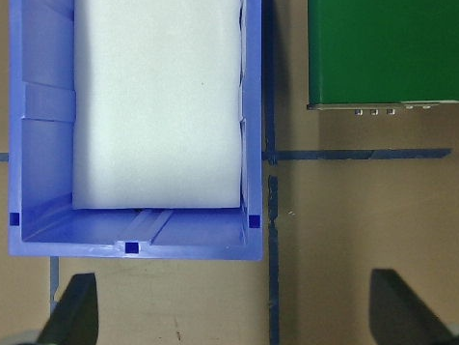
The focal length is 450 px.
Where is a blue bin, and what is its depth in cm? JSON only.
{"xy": [45, 227], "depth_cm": 39.1}
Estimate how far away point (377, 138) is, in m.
0.46
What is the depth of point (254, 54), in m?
0.34
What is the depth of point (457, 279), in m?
0.45
